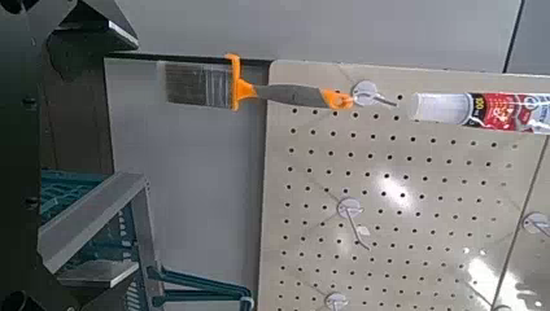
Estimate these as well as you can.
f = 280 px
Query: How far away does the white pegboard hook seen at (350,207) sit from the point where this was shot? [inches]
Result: 17.2
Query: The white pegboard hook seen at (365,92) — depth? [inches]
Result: 14.9
